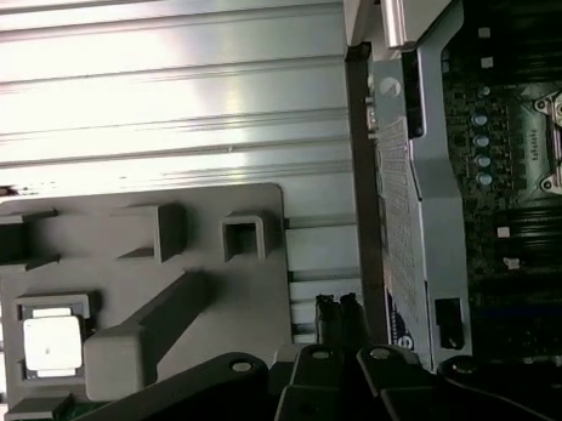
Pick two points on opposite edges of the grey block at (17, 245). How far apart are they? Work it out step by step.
Real size: about 3.9 cm
Opposite edges: (16, 213), (19, 270)
Size in the image = sqrt((19 - 16)^2 + (270 - 213)^2) = 57 px
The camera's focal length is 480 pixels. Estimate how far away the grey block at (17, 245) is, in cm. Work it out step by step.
Distance from the camera = focal length * real size / size in the image = 480 * 3.9 / 57 = 32.8 cm
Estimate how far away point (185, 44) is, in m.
0.362
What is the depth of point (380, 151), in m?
0.302
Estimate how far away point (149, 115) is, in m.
0.363
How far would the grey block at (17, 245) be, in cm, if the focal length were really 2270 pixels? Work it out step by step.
Distance from the camera = focal length * real size / size in the image = 2270 * 3.9 / 57 = 155.3 cm
